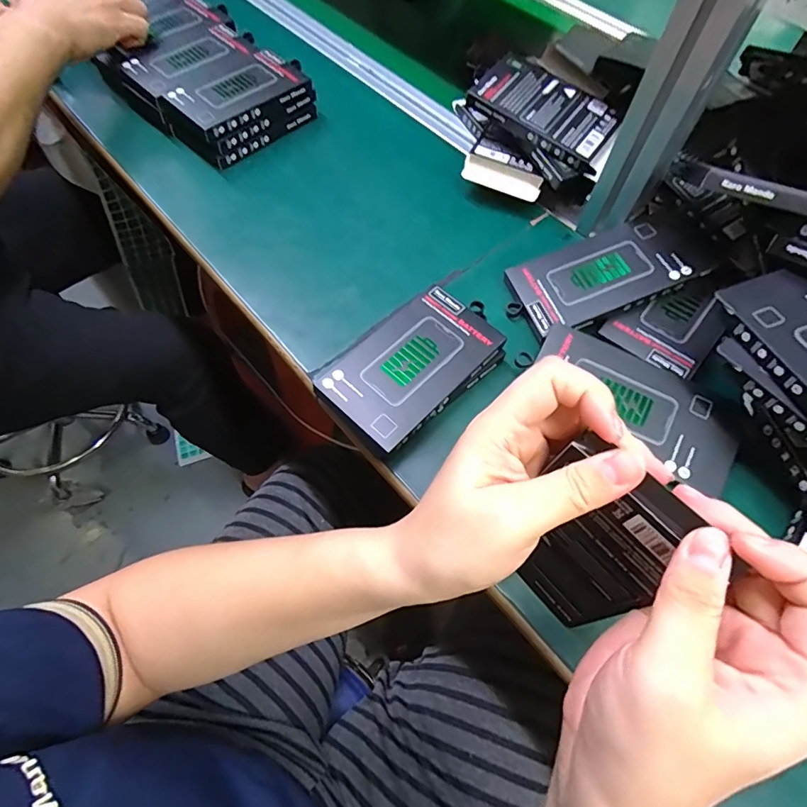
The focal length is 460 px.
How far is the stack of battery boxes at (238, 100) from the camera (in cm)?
50.3
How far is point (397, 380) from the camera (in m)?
0.34
